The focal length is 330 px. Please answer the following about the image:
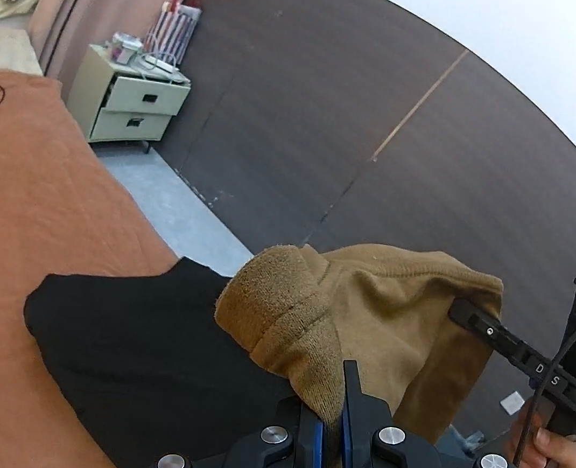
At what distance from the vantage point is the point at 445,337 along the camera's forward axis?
0.159 meters

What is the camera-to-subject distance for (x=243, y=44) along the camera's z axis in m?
1.209

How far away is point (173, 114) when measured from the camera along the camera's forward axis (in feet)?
4.499

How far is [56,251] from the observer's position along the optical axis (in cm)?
34.7

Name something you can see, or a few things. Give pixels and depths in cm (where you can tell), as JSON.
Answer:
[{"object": "black garment", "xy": [139, 340], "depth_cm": 29.3}, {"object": "brown knitted garment", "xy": [381, 298]}]

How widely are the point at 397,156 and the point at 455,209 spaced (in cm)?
24.6

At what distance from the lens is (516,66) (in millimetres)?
763

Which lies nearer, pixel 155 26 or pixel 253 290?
pixel 253 290

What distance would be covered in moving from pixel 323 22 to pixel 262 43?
0.257m

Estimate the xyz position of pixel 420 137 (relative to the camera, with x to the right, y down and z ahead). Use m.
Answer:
(0.401, -0.314, 0.949)

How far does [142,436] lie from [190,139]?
1.351 metres

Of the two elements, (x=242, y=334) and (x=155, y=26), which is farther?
(x=155, y=26)

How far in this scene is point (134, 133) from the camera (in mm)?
1311

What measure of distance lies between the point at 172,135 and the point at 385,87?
0.970 metres

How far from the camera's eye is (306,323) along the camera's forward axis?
9.3 centimetres

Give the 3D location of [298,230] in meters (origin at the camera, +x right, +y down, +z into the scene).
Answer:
(0.038, -0.012, 1.198)

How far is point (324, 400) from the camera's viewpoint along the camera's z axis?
8.4 centimetres

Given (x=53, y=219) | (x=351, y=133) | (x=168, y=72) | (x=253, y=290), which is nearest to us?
(x=253, y=290)
